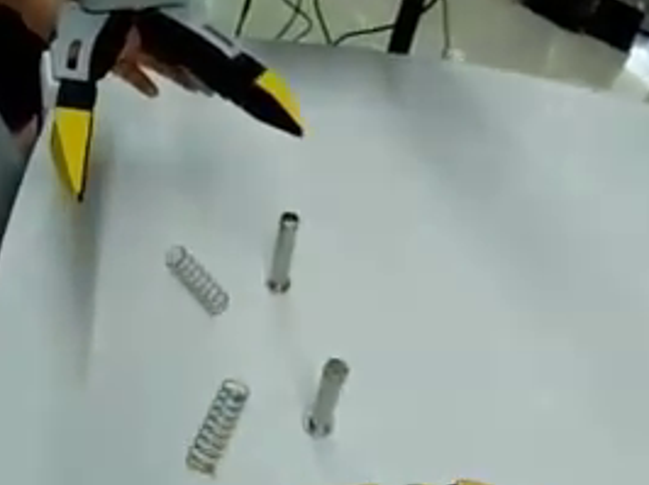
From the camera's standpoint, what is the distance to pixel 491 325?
346 mm

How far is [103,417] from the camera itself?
9.77 inches

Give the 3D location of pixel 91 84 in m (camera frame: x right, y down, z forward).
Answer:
(-0.128, -0.085, 0.253)

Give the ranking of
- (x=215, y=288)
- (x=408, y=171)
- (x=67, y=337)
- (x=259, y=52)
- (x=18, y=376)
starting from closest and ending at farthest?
(x=18, y=376)
(x=67, y=337)
(x=215, y=288)
(x=408, y=171)
(x=259, y=52)

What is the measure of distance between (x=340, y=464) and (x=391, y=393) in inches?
2.24

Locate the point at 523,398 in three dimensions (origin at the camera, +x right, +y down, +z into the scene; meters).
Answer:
(0.125, 0.100, 0.303)

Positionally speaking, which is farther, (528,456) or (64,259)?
(64,259)

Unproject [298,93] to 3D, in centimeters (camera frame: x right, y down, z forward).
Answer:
(-3.0, -16.0, 54.3)

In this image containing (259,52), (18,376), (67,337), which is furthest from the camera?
(259,52)

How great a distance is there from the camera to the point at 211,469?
0.784ft

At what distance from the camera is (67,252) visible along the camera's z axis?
32.7cm

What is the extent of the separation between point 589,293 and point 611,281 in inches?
1.52

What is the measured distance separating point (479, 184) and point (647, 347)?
21.9 cm

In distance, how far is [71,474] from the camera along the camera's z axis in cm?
22.1

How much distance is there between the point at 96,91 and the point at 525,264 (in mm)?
340

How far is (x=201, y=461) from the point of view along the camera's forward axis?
0.238 meters

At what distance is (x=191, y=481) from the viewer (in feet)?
0.766

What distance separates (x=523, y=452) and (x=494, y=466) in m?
0.024

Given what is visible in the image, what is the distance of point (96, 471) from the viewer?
0.741 feet

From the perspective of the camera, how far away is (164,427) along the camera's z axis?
25.2cm

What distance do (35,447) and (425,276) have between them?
0.927ft

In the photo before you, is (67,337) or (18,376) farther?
(67,337)
